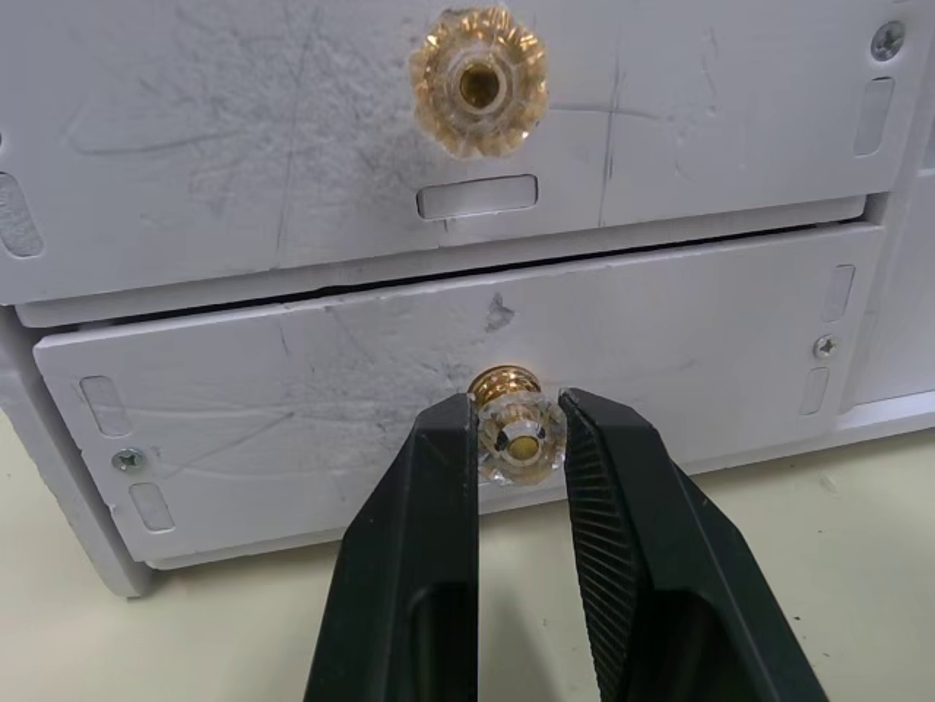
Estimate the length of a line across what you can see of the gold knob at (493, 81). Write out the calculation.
Actual size ≈ 1.9 cm
Edge pixels: (413, 85), (545, 79)
Apparent size = √((545 - 413)² + (85 - 79)²) = 132 px
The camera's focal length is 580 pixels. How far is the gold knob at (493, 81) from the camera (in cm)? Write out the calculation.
Distance from the camera = focal length · actual size / apparent size = 580 · 1.9 / 132 = 8.3 cm
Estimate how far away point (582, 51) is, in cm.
8.1
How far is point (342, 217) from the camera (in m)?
0.086
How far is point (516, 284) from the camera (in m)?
0.096
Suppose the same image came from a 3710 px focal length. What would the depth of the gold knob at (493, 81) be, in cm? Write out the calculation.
Distance from the camera = focal length · actual size / apparent size = 3710 · 1.9 / 132 = 53.4 cm
